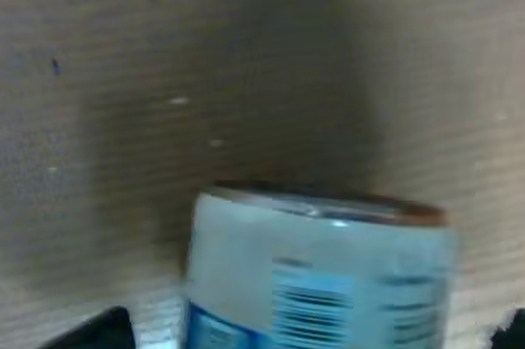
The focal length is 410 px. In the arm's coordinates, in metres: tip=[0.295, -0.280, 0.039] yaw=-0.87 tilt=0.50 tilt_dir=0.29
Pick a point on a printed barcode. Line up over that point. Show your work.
Printed barcode: at (312, 312)
Where the gripper would land: (312, 331)
Gap right in the image ≈ -0.004 m
Gap up in the image ≈ 0.010 m
Image right, in the arm's axes = (cos(yaw), sin(yaw)) = (cos(-0.87), sin(-0.87)) = (0.645, -0.764)
Image up, in the arm's axes = (-sin(yaw), cos(yaw)) = (0.764, 0.645)
Move = gap right · image right + gap up · image up = -0.004 · (0.645, -0.764) + 0.010 · (0.764, 0.645) = (0.005, 0.010) m
Target = tip + move = (0.295, -0.280) + (0.005, 0.010) = (0.300, -0.270) m
Length of the move = √(0.005² + 0.010²) = 0.011 m
Lined up before moving (within 0.02 m)? 0.011 < 0.02, so yes
